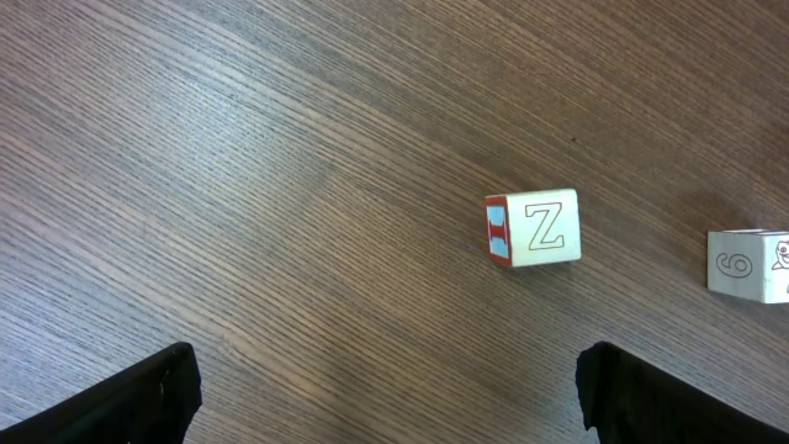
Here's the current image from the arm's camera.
left or right for the pale cube near (533, 217)
=> Going by the photo, right.
Along the direction of approach, how far does the pale cube near (533, 217) lie ahead of the tips? Use cm. Round it.
=> About 8 centimeters along the axis.
